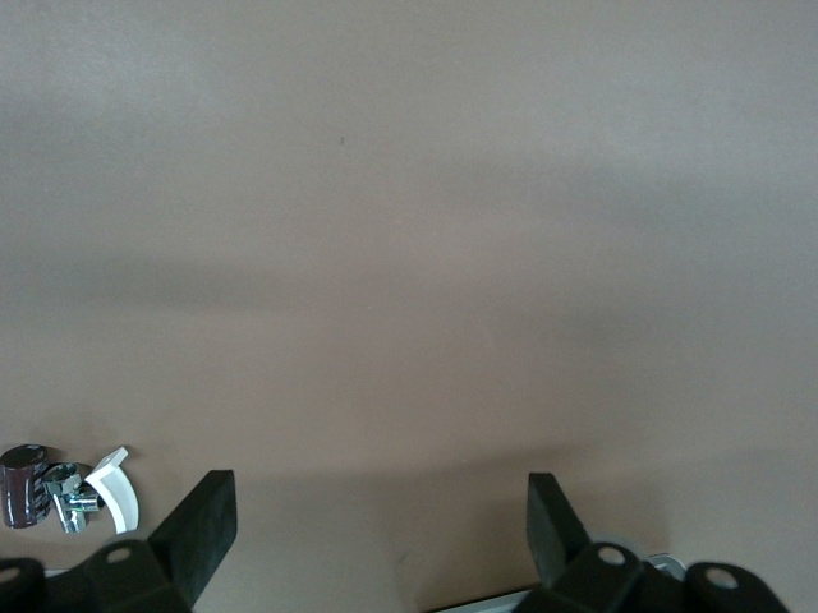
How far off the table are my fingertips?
0.232 m
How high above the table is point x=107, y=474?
0.018 m
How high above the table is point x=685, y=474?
0.000 m
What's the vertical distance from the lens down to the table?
0.364 m
